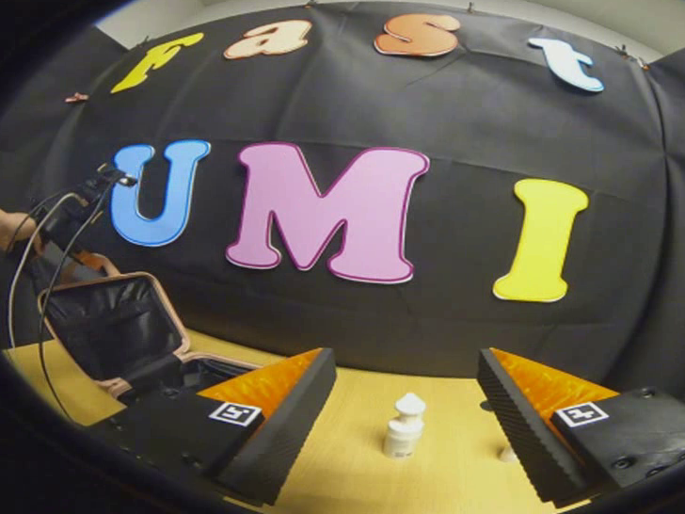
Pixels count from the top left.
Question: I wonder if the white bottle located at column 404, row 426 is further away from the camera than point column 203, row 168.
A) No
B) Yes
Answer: A) No

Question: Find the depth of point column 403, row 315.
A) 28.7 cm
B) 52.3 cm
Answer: B) 52.3 cm

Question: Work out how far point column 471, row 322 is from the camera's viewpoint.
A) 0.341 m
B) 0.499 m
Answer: B) 0.499 m

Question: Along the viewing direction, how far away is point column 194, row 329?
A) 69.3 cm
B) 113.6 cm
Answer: A) 69.3 cm

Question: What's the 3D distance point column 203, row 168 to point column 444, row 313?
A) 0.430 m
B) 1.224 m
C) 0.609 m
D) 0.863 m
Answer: C) 0.609 m

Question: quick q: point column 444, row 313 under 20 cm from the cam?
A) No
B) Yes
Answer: A) No

